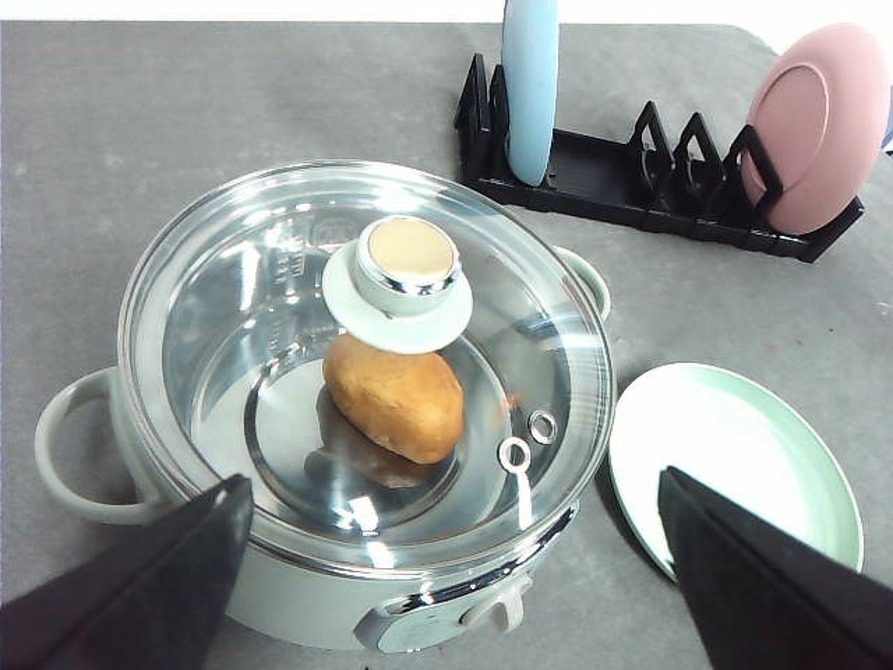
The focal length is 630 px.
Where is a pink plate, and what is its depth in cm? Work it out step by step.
Pixel: (816, 126)
Edges: (806, 34), (836, 217)
Apparent size = √((836 − 806)² + (217 − 34)²) = 185 px
True size ≈ 17.8 cm
Distance = focal length × true size ÷ apparent size = 630 × 17.8 ÷ 185 = 60.6 cm
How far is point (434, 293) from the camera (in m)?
0.277
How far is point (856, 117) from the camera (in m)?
0.542
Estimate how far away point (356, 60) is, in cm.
71.4
